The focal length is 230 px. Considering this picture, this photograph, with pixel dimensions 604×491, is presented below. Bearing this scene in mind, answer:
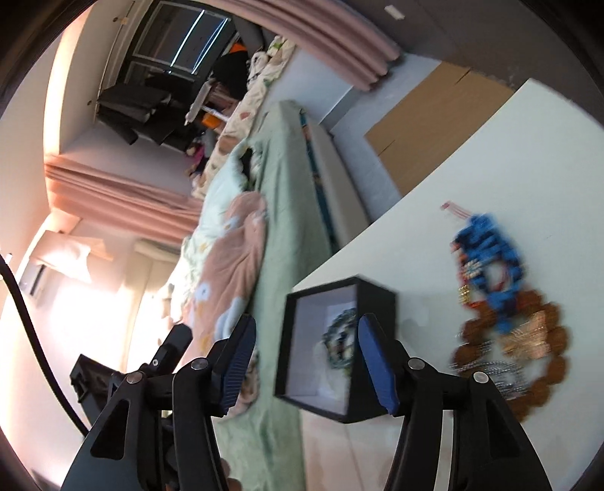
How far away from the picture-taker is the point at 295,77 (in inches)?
45.10

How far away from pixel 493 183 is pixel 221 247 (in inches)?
23.29

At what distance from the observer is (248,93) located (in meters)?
1.22

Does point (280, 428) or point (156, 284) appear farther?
point (156, 284)

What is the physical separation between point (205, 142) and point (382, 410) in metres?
2.37

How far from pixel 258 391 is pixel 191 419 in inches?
13.67

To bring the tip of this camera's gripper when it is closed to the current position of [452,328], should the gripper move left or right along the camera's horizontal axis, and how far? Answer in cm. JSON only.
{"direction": "right", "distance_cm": 11.1}

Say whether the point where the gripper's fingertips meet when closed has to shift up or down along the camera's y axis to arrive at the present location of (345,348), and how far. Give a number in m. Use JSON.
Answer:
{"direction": "down", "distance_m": 0.052}

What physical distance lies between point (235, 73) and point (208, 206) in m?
1.27

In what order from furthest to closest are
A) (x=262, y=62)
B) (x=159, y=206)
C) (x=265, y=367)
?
(x=159, y=206) > (x=262, y=62) > (x=265, y=367)

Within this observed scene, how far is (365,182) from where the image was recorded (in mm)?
994

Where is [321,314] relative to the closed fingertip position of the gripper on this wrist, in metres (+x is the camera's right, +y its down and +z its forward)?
(0.017, 0.027, 0.138)

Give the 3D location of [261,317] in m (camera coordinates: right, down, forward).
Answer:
(-0.082, 0.106, 0.423)

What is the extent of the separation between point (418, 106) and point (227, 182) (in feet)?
2.98

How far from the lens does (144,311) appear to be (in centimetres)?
171.6

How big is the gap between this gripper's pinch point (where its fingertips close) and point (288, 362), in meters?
0.12

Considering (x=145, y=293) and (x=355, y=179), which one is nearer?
(x=355, y=179)

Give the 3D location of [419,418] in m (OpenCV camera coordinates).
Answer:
(0.033, 0.046, 0.050)

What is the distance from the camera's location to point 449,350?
0.467 feet

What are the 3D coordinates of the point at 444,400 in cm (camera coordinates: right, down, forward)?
(4.9, 4.9, 6.0)

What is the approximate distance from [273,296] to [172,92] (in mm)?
2581

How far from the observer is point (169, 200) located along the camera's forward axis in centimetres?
169.0

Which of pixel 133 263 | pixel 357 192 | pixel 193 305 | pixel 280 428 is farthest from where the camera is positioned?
pixel 133 263

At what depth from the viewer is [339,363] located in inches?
8.60

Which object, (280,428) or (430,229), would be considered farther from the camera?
(280,428)

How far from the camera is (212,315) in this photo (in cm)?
46.6

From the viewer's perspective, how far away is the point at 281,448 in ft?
0.82
